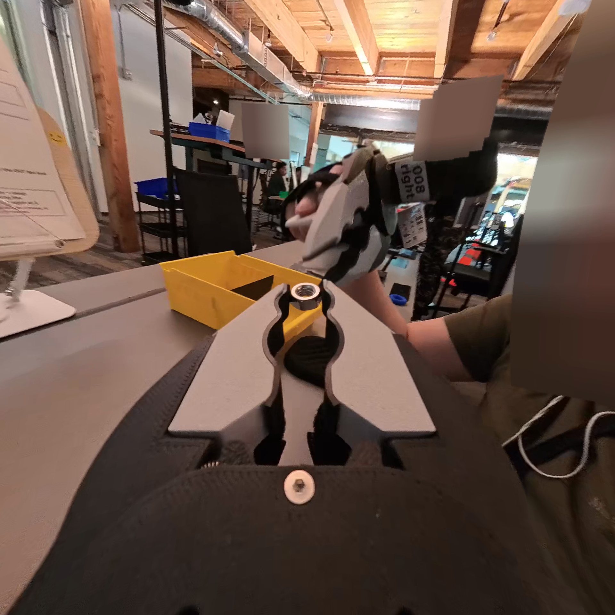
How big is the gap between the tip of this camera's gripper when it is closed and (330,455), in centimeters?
25.1

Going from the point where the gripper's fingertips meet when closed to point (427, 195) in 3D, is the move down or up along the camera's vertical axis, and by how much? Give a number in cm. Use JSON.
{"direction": "up", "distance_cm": 9.0}

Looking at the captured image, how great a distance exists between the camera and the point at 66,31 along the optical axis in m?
3.147

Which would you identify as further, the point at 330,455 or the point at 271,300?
the point at 330,455

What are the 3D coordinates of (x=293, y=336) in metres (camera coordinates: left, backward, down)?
(0.030, -0.547, 0.062)

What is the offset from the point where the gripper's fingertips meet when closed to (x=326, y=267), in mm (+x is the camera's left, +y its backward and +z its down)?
(-16, -59, -19)

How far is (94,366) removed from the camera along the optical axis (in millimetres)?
379

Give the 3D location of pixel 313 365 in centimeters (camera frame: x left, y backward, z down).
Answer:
(-1.1, -43.9, 10.0)

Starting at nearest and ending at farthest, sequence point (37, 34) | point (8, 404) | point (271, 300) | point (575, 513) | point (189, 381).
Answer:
point (189, 381) → point (271, 300) → point (575, 513) → point (8, 404) → point (37, 34)

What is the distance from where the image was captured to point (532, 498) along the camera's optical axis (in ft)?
0.781

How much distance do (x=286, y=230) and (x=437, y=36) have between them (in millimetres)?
3951

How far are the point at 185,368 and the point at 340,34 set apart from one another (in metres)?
6.580

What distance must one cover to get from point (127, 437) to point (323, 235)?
139 millimetres

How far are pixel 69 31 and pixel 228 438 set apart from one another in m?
5.493

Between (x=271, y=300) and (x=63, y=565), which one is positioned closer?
(x=63, y=565)

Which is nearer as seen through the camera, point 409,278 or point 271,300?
point 271,300

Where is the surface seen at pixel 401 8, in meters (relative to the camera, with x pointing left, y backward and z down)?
(-1.351, -3.707, -4.292)

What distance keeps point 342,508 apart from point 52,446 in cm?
36.9

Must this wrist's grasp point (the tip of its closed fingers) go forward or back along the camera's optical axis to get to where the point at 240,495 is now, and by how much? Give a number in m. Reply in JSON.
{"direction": "back", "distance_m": 0.104}

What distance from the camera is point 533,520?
22.9cm

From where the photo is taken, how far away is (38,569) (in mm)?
44

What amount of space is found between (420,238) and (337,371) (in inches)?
128.47

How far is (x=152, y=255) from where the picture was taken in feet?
8.756

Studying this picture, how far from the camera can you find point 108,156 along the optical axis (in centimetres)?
246.9

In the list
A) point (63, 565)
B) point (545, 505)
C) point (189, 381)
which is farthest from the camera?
point (545, 505)

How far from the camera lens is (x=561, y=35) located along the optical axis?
3.550 meters

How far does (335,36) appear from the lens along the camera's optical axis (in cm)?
462.1
